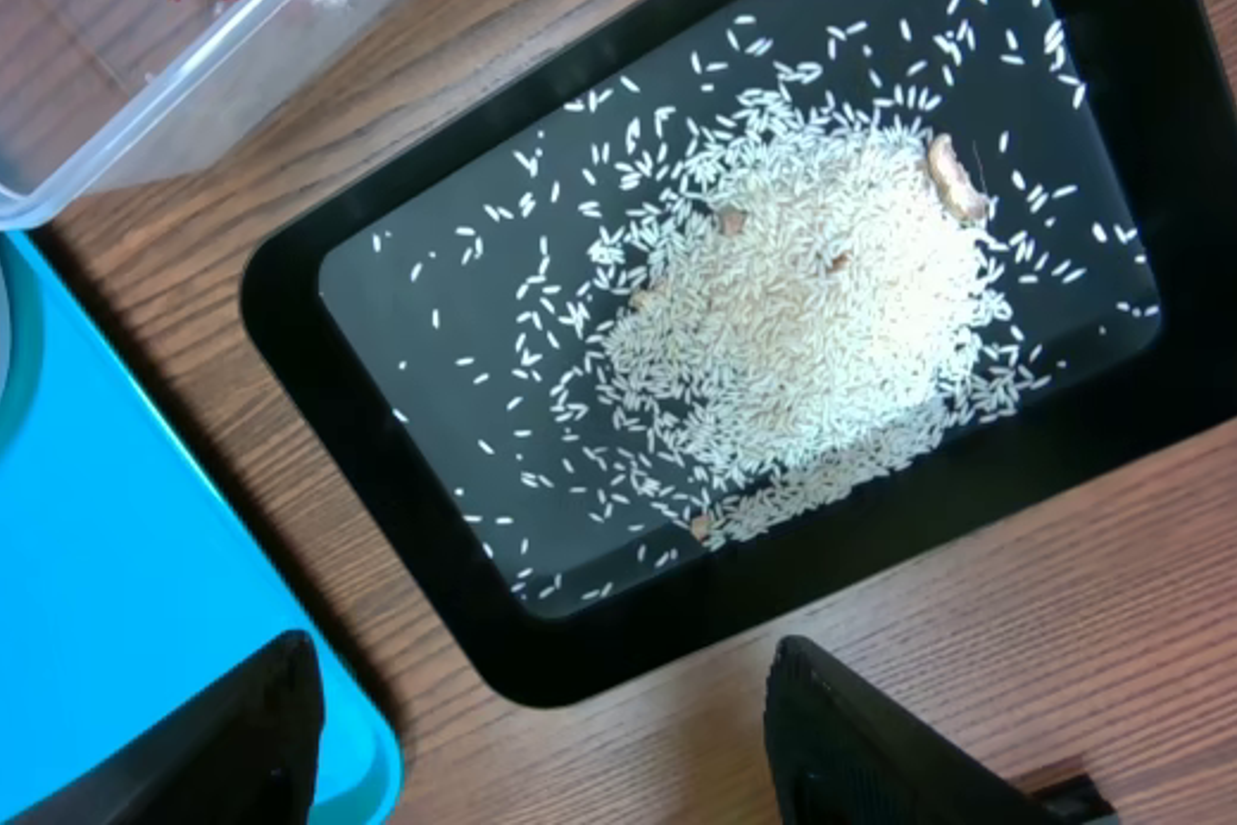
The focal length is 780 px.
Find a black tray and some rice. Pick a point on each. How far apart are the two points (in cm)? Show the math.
Black tray: pixel (329, 331), depth ≈ 27.7 cm
Rice: pixel (809, 326), depth ≈ 26.5 cm
Gap across the image ≈ 16.8 cm
Depth gap = 27.7 - 26.5 = 1.2 cm
Straight-line distance = sqrt(gap across the image^2 + depth gap^2) = sqrt(16.8^2 + 1.2^2) = 16.8 cm
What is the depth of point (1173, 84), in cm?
22.1
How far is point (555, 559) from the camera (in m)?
0.300
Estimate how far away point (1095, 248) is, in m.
0.253
